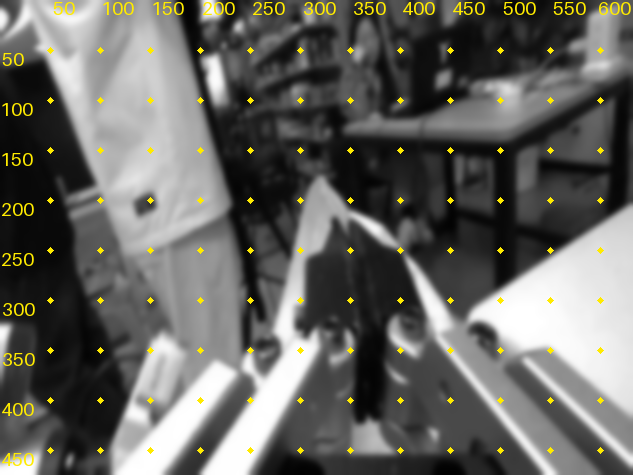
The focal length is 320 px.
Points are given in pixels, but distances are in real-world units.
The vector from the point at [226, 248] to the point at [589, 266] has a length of 680 mm.
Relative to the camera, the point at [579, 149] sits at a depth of 2329 mm.
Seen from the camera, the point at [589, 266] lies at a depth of 352 mm.
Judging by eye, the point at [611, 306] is 302 mm from the camera.
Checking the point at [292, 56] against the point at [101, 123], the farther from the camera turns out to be the point at [292, 56].
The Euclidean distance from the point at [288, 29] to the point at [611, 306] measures 2934 mm.
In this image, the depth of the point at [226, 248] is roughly 789 mm.
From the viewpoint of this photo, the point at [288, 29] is 2807 mm away.
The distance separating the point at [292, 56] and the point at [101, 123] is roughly 2660 mm.
